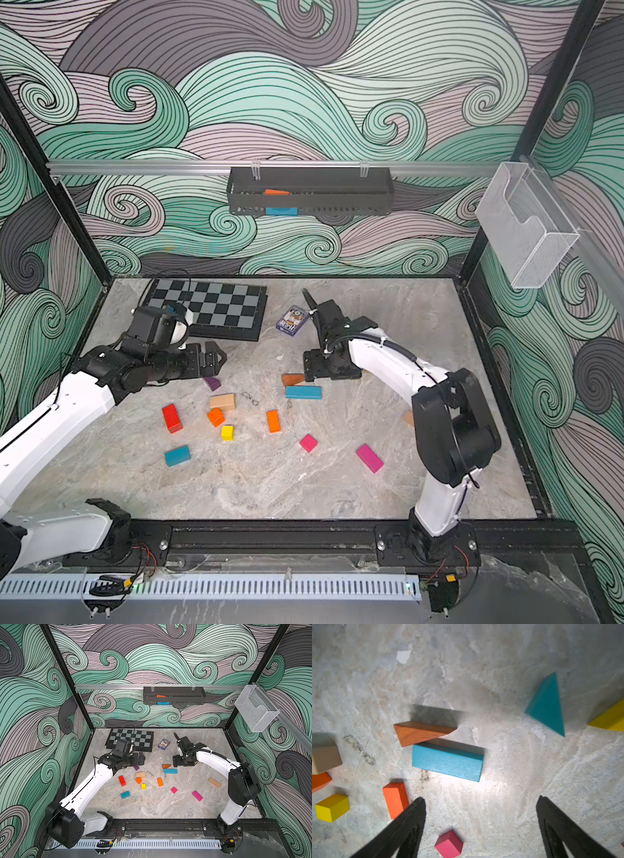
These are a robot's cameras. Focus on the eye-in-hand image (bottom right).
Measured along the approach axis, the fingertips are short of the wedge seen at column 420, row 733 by 7.1 centimeters.
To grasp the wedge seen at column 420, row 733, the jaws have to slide left.
